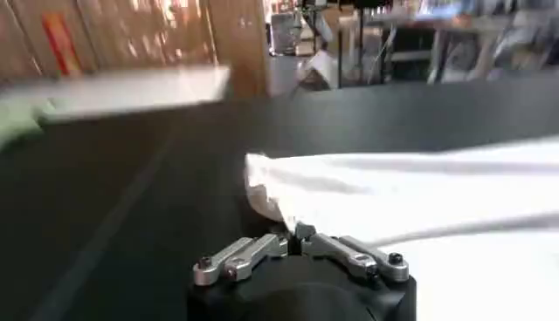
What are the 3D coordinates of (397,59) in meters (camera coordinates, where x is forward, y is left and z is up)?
(3.971, -1.667, 1.397)

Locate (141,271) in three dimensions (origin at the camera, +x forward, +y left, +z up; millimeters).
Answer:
(211, 100, -82)

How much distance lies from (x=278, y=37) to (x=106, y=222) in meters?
6.569

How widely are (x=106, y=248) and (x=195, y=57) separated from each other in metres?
1.058

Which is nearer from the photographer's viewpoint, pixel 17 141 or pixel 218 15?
pixel 17 141

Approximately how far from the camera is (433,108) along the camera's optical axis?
1.483ft

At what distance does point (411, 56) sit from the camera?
3857 mm

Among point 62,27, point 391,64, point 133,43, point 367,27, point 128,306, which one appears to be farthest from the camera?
point 391,64

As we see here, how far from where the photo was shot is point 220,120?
0.483 meters

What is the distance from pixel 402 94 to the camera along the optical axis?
0.521 meters

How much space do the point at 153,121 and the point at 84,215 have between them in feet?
0.861

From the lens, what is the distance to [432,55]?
3710 mm

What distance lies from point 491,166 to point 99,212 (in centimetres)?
39.3

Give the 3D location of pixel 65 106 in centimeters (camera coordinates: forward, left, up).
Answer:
(66.4, 49.3, 12.5)

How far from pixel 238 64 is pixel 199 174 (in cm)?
83.3

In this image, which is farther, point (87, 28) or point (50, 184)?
point (87, 28)

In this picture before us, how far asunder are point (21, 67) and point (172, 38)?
0.614m

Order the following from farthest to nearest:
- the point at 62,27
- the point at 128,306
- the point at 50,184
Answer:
the point at 62,27
the point at 50,184
the point at 128,306

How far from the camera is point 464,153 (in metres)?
0.308

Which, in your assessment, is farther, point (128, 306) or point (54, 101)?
point (54, 101)

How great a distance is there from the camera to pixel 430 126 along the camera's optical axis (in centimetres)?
39.8

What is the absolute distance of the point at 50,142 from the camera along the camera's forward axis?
18.37 inches

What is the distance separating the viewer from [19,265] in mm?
226
